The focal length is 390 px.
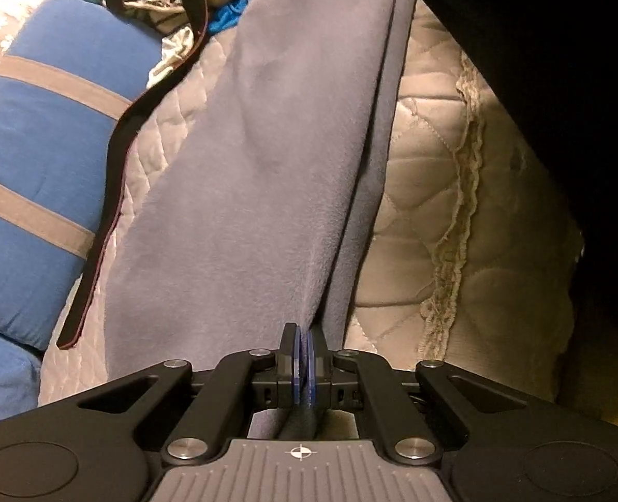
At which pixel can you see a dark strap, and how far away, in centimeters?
[112,187], 50.0 centimeters

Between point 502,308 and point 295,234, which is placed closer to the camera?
point 502,308

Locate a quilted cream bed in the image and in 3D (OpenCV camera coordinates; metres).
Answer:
(474, 229), at (0.078, -0.010, 0.171)

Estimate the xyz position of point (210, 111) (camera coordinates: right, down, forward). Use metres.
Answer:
(-0.086, -0.124, 0.319)

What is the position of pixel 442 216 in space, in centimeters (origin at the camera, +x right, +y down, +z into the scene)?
(6.4, -1.6, 17.8)

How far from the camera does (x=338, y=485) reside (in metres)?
0.051

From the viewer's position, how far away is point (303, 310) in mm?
176

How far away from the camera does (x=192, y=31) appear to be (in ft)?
1.835

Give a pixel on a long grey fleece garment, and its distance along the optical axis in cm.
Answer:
[273, 166], 23.7 cm

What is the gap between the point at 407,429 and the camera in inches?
2.60

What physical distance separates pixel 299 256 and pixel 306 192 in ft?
0.126

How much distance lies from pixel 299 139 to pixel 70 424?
0.670 feet

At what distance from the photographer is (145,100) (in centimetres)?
53.1

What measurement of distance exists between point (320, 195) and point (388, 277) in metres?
0.056

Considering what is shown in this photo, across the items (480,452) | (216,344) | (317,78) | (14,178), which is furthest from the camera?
(14,178)

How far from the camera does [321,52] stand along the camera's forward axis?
0.255 m

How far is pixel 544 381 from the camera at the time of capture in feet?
0.437

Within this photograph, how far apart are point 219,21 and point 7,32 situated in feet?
1.538

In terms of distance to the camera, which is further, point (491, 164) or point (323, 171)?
point (323, 171)

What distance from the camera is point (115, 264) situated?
0.879 ft
